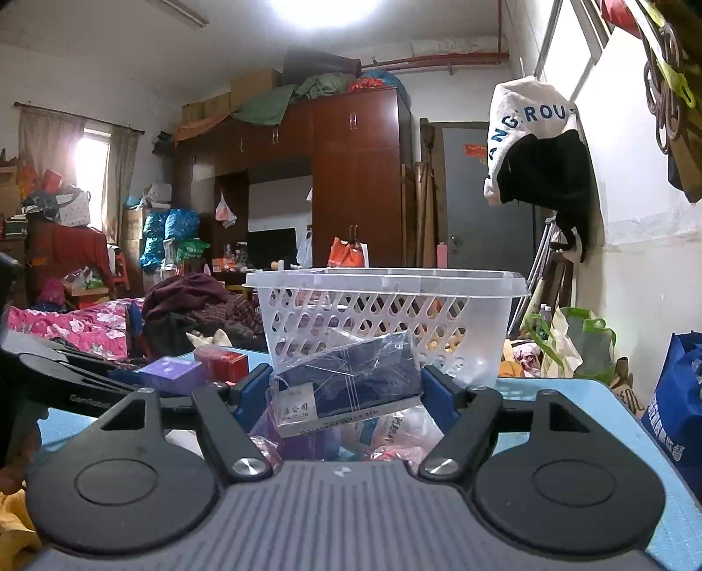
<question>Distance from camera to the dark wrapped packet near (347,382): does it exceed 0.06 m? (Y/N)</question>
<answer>Y</answer>
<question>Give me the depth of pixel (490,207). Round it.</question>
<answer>~2.5 m</answer>
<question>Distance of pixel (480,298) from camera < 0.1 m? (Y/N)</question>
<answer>N</answer>
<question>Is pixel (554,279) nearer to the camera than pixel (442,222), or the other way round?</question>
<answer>pixel (554,279)</answer>
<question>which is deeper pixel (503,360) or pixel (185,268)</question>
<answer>pixel (185,268)</answer>
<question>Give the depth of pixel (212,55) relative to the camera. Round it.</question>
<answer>~2.7 m</answer>
